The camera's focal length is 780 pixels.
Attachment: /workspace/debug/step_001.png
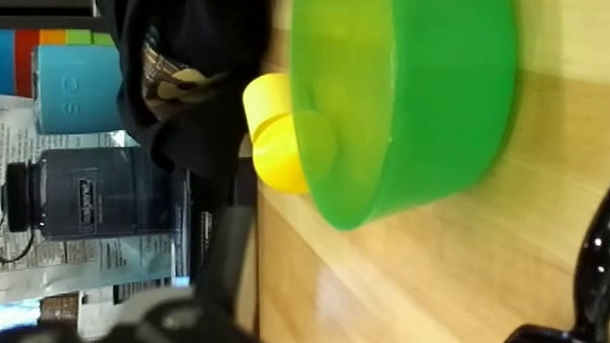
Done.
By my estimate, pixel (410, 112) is 22.5 centimetres from the camera.
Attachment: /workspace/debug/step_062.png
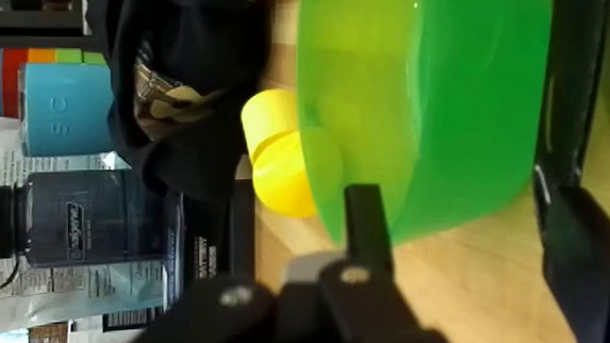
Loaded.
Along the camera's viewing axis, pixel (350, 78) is 29.8 centimetres out.
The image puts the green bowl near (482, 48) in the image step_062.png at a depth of 19.7 centimetres.
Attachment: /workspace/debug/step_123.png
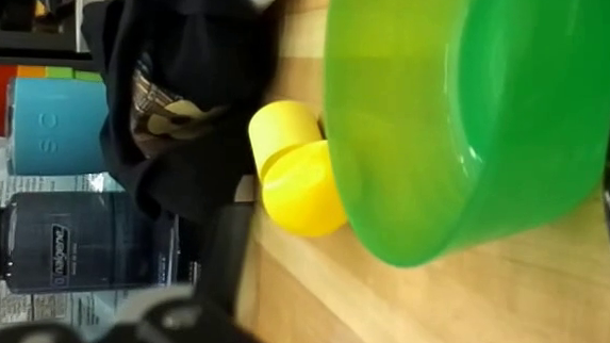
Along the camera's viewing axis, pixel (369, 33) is 27.0 centimetres out.
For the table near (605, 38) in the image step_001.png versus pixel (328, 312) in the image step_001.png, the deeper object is pixel (328, 312) in the image step_001.png.
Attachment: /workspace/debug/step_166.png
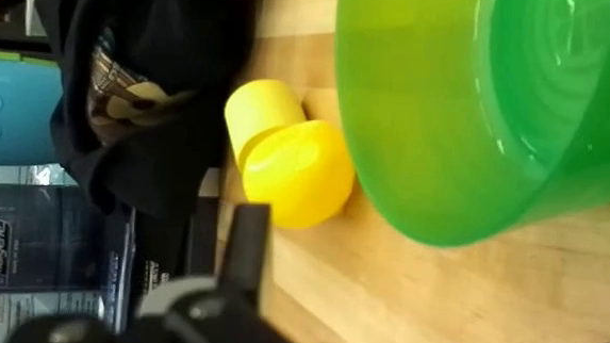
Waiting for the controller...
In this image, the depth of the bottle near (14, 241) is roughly 61.4 centimetres.
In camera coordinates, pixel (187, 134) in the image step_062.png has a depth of 55.8 centimetres.
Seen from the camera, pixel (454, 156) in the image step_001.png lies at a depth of 24.4 centimetres.
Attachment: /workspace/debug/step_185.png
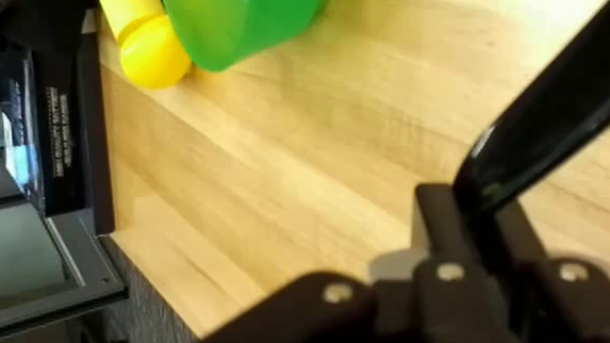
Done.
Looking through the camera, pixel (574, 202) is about 27.8 centimetres away.
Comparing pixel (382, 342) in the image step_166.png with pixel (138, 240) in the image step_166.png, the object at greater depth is pixel (138, 240) in the image step_166.png.
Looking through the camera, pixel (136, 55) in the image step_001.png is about 58.2 centimetres away.
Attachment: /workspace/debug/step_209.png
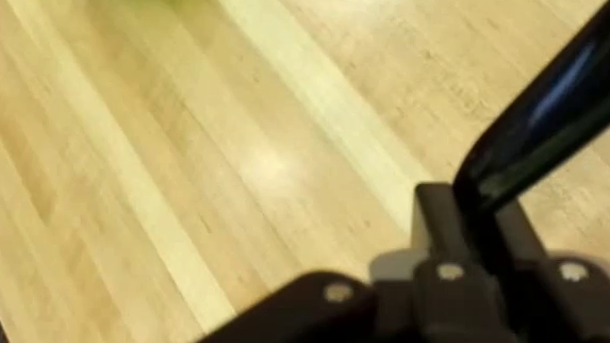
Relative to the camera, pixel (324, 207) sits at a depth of 35.5 centimetres.
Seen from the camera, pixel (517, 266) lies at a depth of 13.5 centimetres.
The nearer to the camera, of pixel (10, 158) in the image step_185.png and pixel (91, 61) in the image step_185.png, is pixel (91, 61) in the image step_185.png.
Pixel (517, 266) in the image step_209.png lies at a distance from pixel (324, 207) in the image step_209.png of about 22.2 centimetres.
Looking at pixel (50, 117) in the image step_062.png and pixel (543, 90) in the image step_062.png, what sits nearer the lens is pixel (543, 90) in the image step_062.png.
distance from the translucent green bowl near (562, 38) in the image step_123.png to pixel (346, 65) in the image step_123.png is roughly 11.1 centimetres
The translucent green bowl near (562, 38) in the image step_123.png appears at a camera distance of 17.1 centimetres.
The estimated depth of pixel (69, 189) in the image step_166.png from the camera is 65.0 centimetres.
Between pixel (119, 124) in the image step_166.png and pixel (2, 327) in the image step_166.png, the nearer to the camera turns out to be pixel (119, 124) in the image step_166.png.
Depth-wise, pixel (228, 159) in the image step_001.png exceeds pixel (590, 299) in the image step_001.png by 42.5 centimetres.
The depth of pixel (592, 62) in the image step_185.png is 12.0 centimetres.
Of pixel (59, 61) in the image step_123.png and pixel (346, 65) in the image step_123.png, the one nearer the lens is pixel (346, 65) in the image step_123.png.
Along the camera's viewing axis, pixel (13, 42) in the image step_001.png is 82.4 centimetres out.
